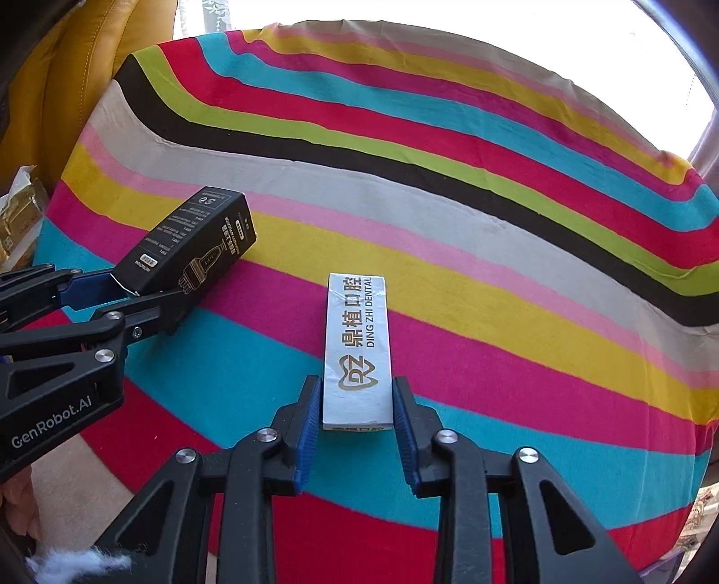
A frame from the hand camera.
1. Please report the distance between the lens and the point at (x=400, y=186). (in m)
0.222
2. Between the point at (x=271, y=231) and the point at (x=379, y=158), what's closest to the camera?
point at (x=271, y=231)
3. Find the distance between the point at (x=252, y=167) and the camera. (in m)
0.231
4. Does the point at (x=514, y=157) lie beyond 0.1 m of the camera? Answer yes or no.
Yes.
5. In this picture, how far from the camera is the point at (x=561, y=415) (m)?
0.125
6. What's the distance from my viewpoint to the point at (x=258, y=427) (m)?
0.121
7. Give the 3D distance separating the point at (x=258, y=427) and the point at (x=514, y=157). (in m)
0.374
